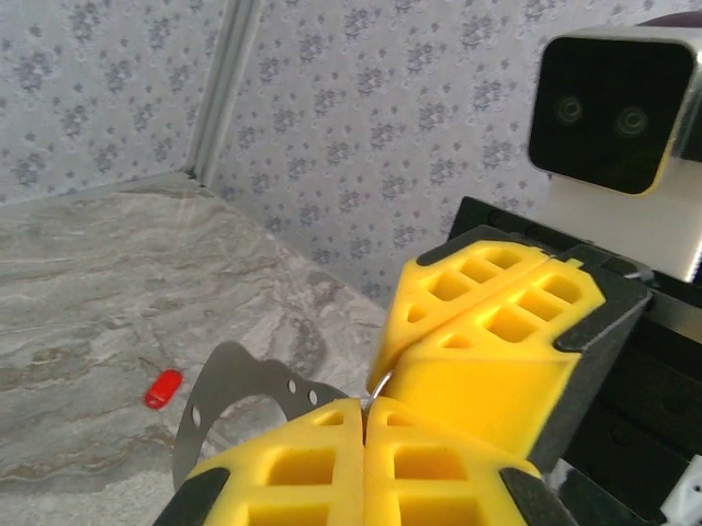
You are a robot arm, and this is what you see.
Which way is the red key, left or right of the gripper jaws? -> left
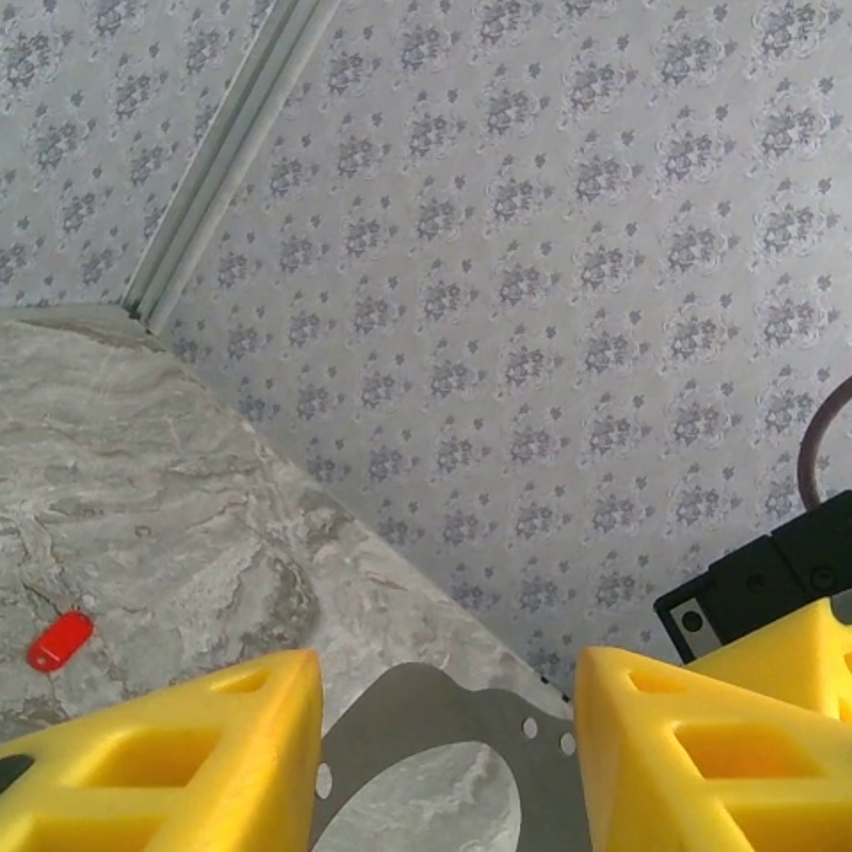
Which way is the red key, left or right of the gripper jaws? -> left
